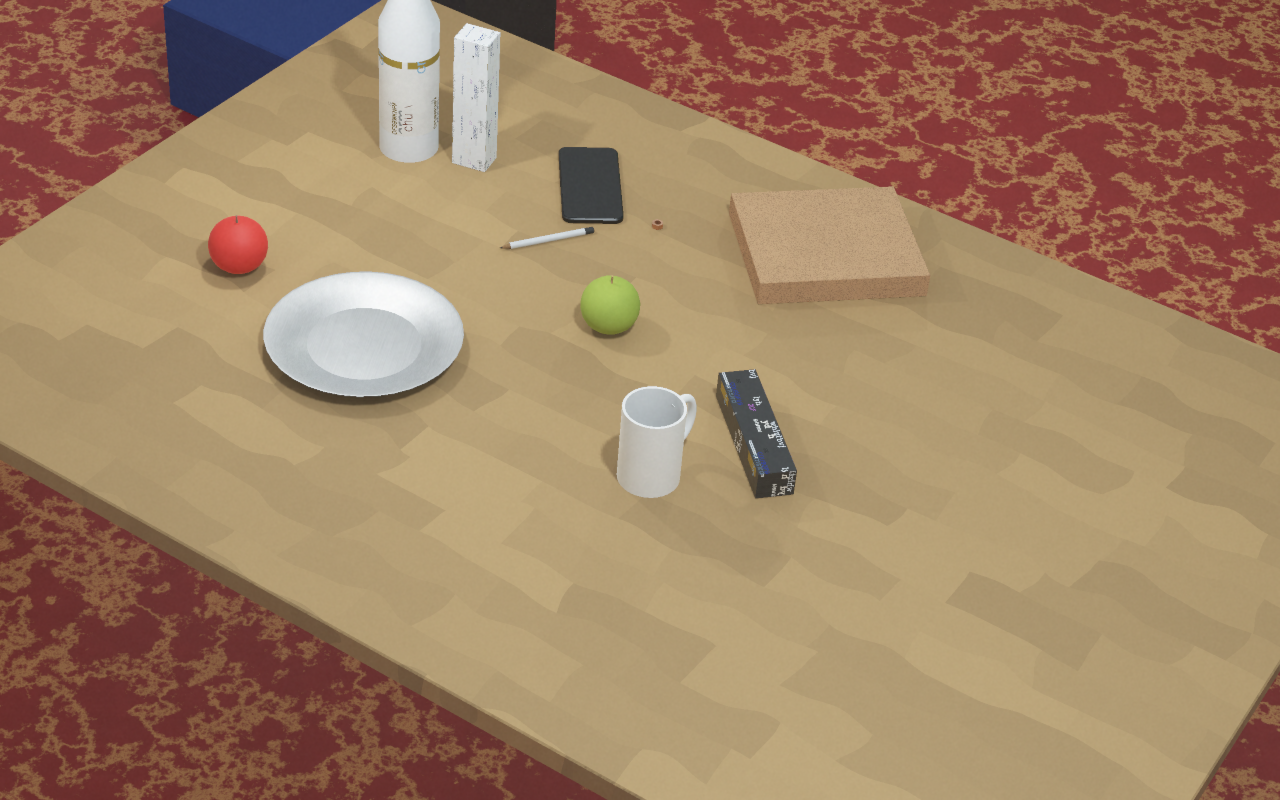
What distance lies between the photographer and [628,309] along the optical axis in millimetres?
2737

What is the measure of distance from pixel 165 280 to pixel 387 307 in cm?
26.9

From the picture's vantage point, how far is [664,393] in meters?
2.551

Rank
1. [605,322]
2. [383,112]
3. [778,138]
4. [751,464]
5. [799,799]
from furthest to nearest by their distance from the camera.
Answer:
1. [778,138]
2. [383,112]
3. [605,322]
4. [751,464]
5. [799,799]

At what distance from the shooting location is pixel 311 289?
2.774 meters

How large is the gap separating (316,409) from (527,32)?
1939 mm

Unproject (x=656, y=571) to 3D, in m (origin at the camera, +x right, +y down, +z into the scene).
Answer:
(0.017, 0.180, 2.476)

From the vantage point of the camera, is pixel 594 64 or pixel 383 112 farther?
pixel 594 64

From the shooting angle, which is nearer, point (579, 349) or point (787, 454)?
point (787, 454)

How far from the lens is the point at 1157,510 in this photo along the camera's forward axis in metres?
2.600

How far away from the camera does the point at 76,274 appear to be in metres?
2.795

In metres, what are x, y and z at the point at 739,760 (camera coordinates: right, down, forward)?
(0.097, 0.350, 2.284)

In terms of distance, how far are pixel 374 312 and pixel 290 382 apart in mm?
155

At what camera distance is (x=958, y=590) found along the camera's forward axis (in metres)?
2.483

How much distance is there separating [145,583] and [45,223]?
2.519 feet

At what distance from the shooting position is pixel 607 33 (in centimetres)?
471.0

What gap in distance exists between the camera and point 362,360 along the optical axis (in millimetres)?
2702

